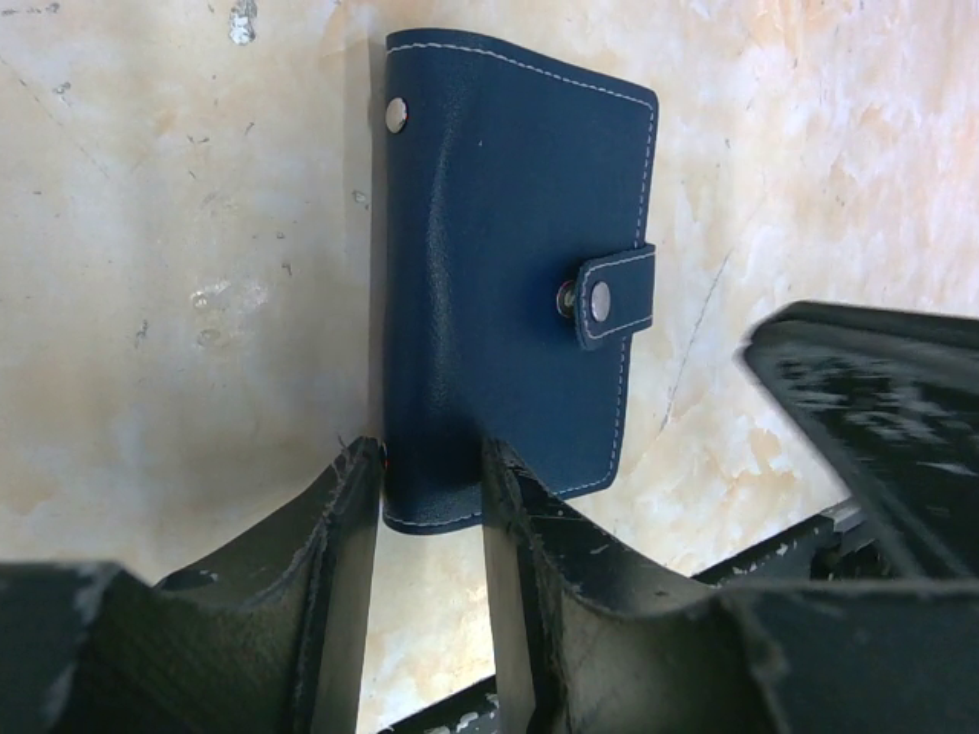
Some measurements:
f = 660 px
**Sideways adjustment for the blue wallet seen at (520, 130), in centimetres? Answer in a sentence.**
The left/right displacement of the blue wallet seen at (520, 130) relative to the tool tip is 2.1 cm to the right.

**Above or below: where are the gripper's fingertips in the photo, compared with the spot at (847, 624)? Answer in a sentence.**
In the photo, the gripper's fingertips are above the spot at (847, 624).

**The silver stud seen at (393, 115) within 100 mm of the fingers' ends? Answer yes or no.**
yes

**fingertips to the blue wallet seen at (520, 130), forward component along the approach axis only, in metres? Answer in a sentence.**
The remaining forward travel before the fingers are even with the blue wallet seen at (520, 130) is 0.053 m.

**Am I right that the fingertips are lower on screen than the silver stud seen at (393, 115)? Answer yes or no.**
Yes.

